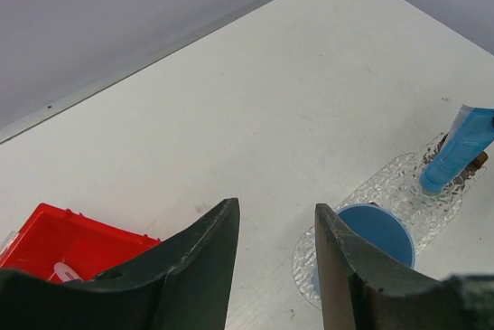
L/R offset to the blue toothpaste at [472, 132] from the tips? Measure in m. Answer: right 0.174 m
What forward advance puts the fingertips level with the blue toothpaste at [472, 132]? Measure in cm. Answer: 15.3 cm
